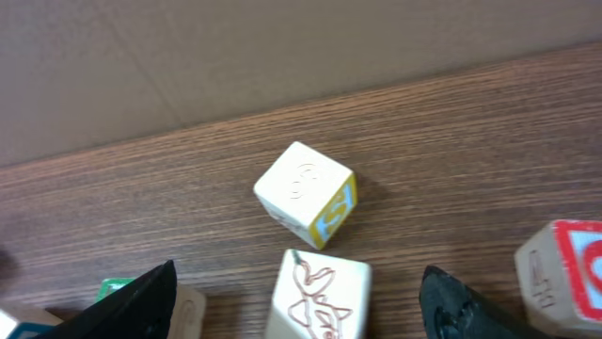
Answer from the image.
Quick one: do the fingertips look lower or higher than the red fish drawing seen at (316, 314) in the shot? The fingertips are higher in the shot.
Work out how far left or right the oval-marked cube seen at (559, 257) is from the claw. It's 0.081 meters right.
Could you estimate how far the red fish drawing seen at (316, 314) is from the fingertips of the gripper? About 0.015 meters from the red fish drawing seen at (316, 314).
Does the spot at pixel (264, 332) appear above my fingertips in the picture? No.
